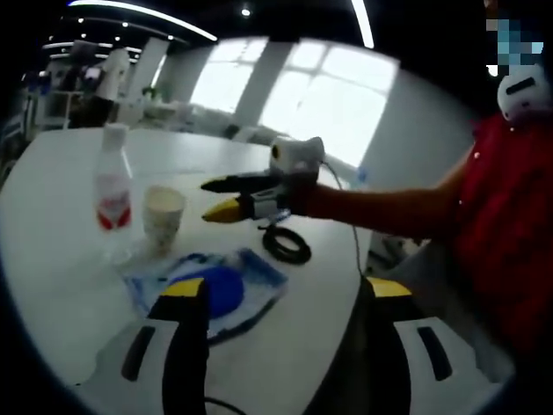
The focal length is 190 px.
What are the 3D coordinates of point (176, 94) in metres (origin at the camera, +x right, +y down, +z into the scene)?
(-2.787, -3.047, 3.871)

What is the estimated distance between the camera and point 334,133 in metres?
2.33

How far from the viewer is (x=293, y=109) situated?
256.9 cm

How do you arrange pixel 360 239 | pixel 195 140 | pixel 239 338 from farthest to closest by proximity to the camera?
pixel 195 140, pixel 360 239, pixel 239 338

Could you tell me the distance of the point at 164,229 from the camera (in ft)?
0.73

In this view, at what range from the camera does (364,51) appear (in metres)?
1.78

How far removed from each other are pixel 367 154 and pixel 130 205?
8.114 ft

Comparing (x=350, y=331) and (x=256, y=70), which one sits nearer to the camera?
(x=350, y=331)

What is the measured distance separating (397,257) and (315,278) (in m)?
1.62

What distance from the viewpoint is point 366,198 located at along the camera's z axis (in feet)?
0.91

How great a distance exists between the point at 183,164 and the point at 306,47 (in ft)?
10.13

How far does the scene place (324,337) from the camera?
8.34 inches

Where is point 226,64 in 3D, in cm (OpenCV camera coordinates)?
(-111.7, -303.9, 302.9)

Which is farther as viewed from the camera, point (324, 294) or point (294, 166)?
point (324, 294)

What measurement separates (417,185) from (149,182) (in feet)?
8.36

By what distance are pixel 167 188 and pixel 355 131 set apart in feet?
8.10

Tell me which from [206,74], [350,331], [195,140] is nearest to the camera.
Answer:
[350,331]

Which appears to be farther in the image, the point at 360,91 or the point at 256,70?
the point at 256,70

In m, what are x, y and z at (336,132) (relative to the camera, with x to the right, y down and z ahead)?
(0.810, -1.025, 2.310)

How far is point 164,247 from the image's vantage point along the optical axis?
239 millimetres

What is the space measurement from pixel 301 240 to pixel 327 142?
2299 millimetres

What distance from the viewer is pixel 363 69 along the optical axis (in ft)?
6.18

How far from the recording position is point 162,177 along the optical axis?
17.23 inches
